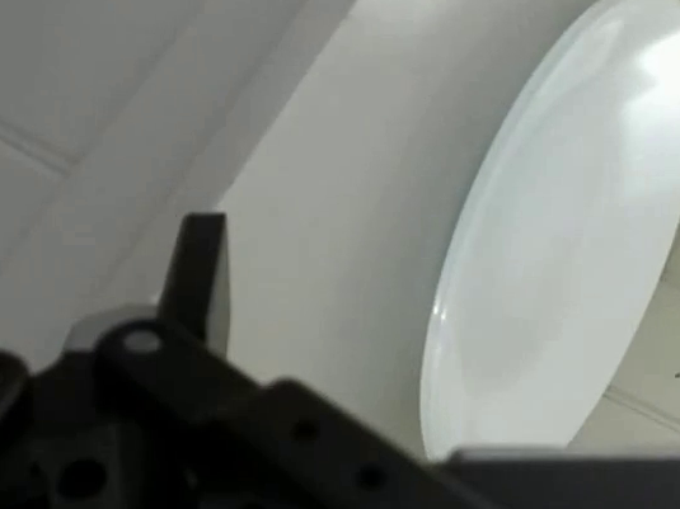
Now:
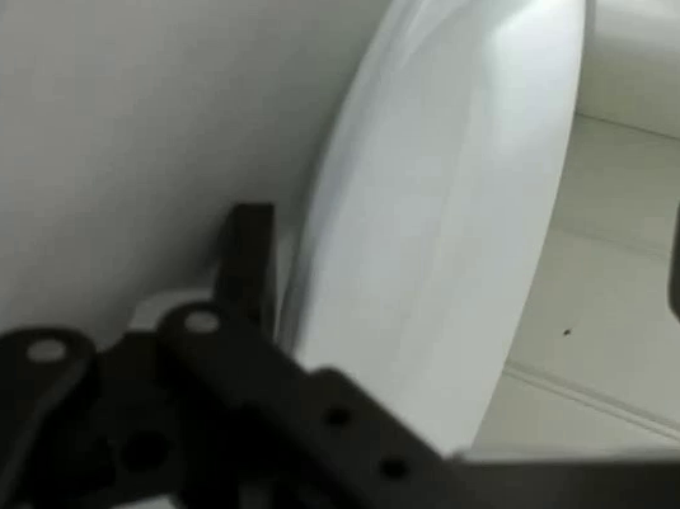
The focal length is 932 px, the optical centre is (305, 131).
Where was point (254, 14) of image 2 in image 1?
[455, 57]
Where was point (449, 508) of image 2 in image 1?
on the gripper
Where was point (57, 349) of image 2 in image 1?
on the gripper
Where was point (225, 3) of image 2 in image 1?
[439, 47]
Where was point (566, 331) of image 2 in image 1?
[676, 374]
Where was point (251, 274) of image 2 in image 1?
on the gripper
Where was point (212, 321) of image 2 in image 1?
on the gripper
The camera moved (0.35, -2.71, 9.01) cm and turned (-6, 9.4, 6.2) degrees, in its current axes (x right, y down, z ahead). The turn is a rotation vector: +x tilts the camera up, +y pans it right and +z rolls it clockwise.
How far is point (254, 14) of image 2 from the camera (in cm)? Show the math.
Same point in image 1: (455, 57)
Lens distortion: small
With the camera's turn undone = (455, 57) rotated by (6, -9.4, -6.2) degrees = (288, -49)
Shift in y = -49 − 14 = -63 px
Pixels from centre = -49 − 131 = -180 px
Depth = (focal length × move down − pixels from centre × move ahead) ÷ shift = (932 × (-2.71) − (-180) × 9.01) ÷ (-63) = (-2525.72 − (-1621.8)) ÷ (-63) = -903.92 ÷ (-63) = 14.3 cm
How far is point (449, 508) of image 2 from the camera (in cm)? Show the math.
Same point in image 1: it moves with the camera, so can't triangulate
Depth ≈ 7.8 cm
